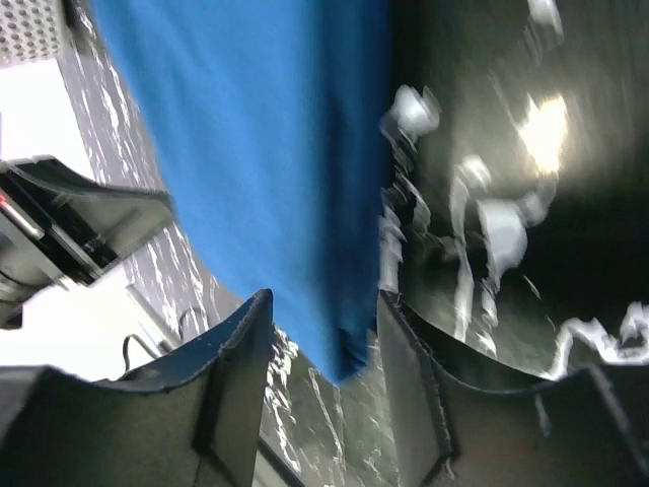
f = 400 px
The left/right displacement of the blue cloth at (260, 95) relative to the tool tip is 2.2 cm to the left.
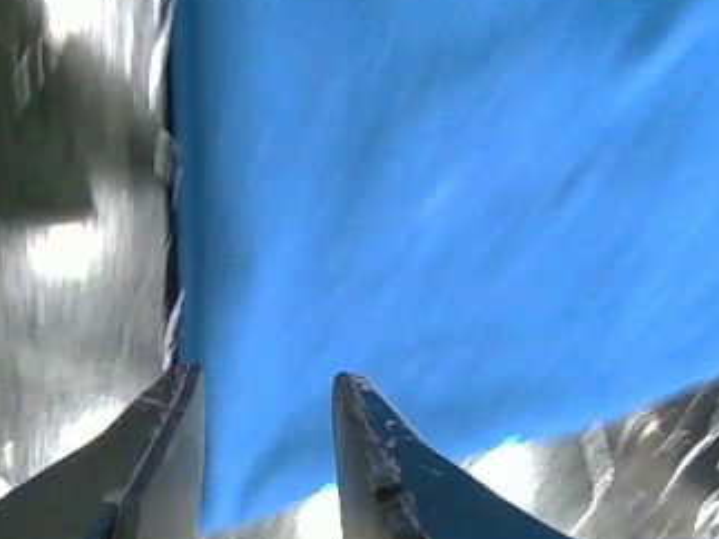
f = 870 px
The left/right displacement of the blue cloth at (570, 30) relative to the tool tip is 6.4 cm to the right.
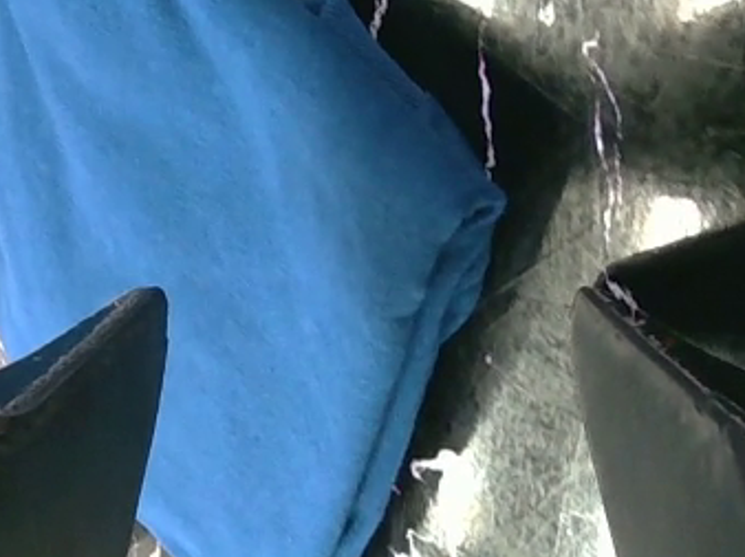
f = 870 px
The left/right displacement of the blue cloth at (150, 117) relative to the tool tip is 4.9 cm to the left.
